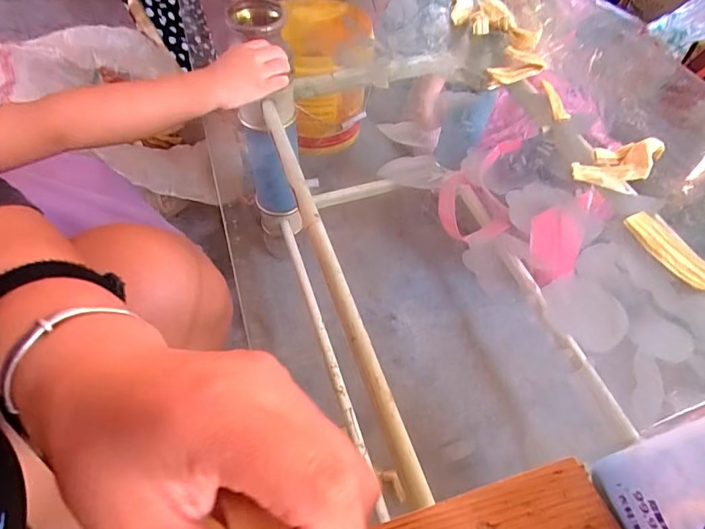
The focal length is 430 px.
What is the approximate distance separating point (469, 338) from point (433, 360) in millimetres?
81

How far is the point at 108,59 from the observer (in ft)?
1.876

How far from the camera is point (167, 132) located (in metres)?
0.819

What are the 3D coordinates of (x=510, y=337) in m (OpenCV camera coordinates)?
(0.277, 0.128, 0.751)

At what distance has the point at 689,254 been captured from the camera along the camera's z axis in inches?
12.13

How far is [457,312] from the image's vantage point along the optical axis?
796 mm

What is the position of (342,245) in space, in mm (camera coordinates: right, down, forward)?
(-20, -40, 896)

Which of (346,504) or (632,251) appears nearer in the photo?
(346,504)

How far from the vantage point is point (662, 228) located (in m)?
0.322

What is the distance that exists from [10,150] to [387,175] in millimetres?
301

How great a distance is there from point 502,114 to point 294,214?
0.476 meters

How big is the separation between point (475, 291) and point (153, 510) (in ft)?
2.409

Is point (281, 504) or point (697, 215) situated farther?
point (697, 215)

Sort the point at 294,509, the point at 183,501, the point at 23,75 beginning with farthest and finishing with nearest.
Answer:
the point at 23,75 → the point at 183,501 → the point at 294,509

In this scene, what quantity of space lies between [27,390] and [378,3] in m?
1.197

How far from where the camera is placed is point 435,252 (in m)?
0.851

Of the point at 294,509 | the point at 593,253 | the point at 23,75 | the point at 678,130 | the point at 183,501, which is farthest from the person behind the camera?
the point at 23,75

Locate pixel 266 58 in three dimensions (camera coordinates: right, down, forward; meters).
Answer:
(-0.078, -0.186, 0.389)

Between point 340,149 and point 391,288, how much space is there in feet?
1.249

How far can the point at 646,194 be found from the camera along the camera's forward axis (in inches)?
13.60

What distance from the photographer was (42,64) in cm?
59.5

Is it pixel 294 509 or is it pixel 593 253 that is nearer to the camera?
pixel 294 509

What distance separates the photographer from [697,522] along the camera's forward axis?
0.474 ft
